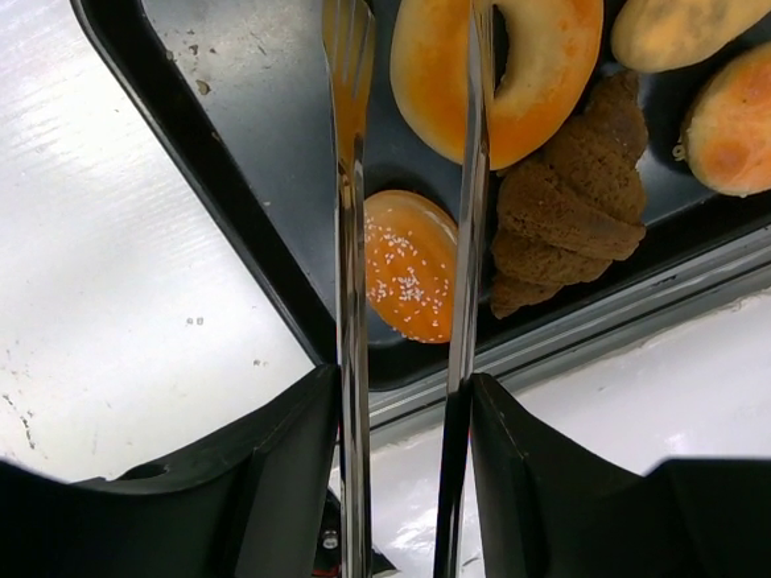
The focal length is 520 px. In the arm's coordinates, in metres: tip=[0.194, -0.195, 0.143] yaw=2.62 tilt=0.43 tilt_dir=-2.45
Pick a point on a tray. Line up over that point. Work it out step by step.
Tray: at (244, 91)
Spot straight below the gripper: (378, 264)
Error right in the image: about -0.053 m
Error up in the image: about 0.069 m
Image right, in the arm's axes = (cos(yaw), sin(yaw)) = (cos(2.62), sin(2.62)) = (-0.867, 0.498)
Image up, in the arm's axes = (-sin(yaw), cos(yaw)) = (-0.498, -0.867)
Move = error right * image right + error up * image up = -0.053 * (-0.867, 0.498) + 0.069 * (-0.498, -0.867) = (0.012, -0.086) m
Target = tip + move = (0.194, -0.195) + (0.012, -0.086) = (0.206, -0.281) m
Distance to move = sqrt(0.012^2 + (-0.086)^2) = 0.087 m
Lined up to begin with (within 0.02 m)? 0.087 >= 0.02, so no
